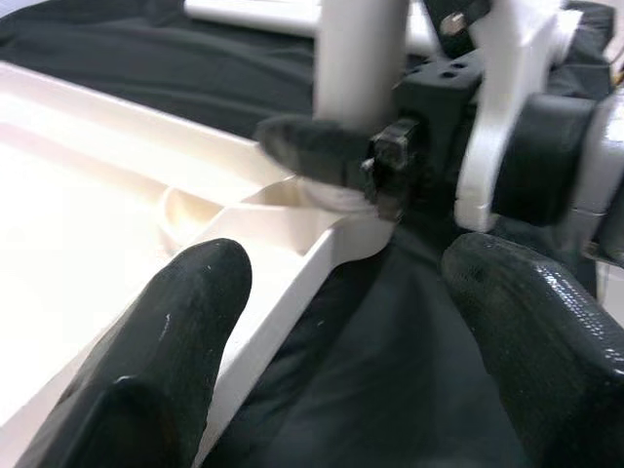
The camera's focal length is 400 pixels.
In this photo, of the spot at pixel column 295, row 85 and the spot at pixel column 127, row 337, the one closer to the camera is the spot at pixel column 127, row 337.
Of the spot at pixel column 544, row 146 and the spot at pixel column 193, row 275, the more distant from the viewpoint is the spot at pixel column 544, row 146.
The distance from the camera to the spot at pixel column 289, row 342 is 18.7 centimetres.
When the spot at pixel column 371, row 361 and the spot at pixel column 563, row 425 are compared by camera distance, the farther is the spot at pixel column 371, row 361.
